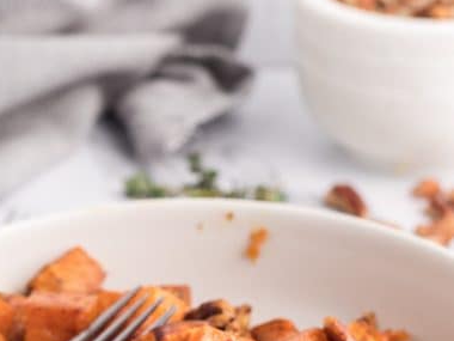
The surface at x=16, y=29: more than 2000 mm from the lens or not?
No.
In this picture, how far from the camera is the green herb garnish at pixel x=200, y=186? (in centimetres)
72.0
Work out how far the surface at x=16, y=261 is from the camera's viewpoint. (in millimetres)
591
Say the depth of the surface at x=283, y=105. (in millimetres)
847
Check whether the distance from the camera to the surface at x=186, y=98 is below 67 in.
Yes.
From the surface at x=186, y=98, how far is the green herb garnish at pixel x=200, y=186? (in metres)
0.081
